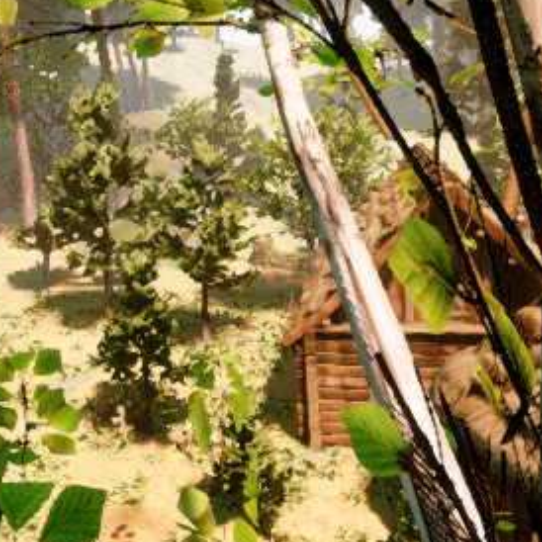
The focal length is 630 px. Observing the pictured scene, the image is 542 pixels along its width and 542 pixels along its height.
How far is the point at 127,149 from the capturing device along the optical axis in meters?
29.1

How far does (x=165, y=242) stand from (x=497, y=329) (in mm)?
26159

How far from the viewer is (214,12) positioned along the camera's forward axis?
3.50m

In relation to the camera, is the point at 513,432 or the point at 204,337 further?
the point at 204,337

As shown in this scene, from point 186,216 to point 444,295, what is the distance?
2627cm

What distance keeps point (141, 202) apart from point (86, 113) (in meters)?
5.30

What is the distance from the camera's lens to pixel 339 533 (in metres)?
16.6

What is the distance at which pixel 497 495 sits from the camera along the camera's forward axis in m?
14.4

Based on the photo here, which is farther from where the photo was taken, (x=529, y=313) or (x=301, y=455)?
(x=301, y=455)

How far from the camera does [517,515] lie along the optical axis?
13.9 metres

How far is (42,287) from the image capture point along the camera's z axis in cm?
3869

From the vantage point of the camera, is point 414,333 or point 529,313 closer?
point 529,313

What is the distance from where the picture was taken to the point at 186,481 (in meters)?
18.9

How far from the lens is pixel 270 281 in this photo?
1630 inches

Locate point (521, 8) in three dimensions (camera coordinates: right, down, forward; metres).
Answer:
(0.43, -0.46, 1.13)

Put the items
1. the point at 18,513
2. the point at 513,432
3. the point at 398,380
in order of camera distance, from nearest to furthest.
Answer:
the point at 513,432, the point at 398,380, the point at 18,513

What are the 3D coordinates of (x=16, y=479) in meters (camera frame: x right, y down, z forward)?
(-7.76, 6.23, 19.01)

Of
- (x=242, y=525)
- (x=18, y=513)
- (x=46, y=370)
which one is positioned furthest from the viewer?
(x=46, y=370)

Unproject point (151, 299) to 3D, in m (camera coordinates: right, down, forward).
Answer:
(-4.14, 0.90, 21.21)

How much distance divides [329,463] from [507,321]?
18.8 metres

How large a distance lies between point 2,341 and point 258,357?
11697 millimetres

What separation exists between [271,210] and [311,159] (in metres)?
31.5

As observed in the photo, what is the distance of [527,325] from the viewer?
45.2ft
